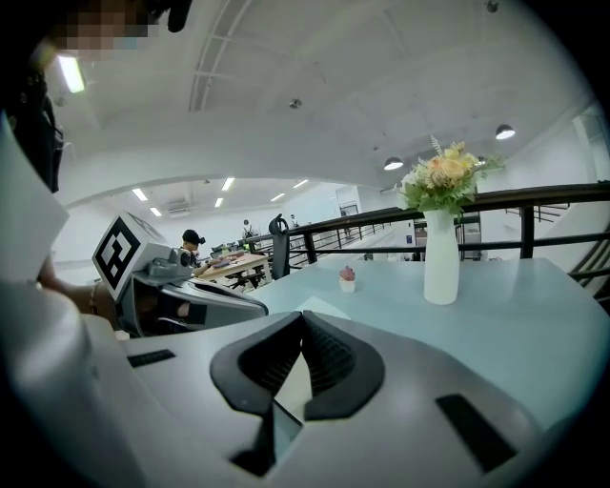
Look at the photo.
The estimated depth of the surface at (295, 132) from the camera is 281.1 centimetres.
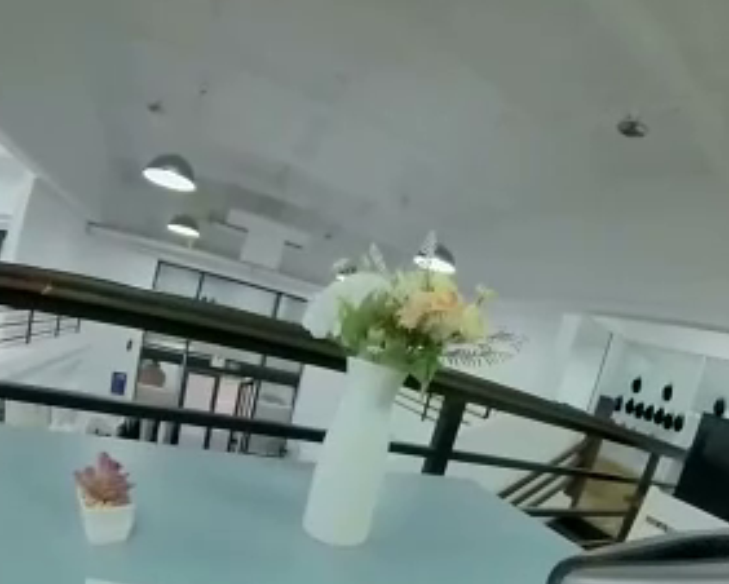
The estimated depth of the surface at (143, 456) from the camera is 55.1 centimetres.
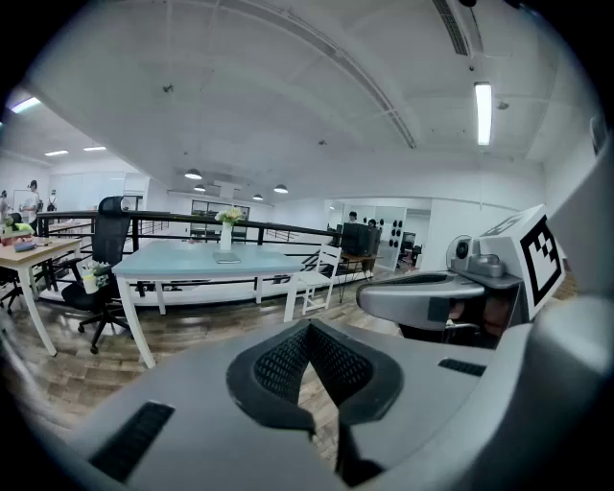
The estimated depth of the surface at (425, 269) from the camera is 270.5 centimetres.
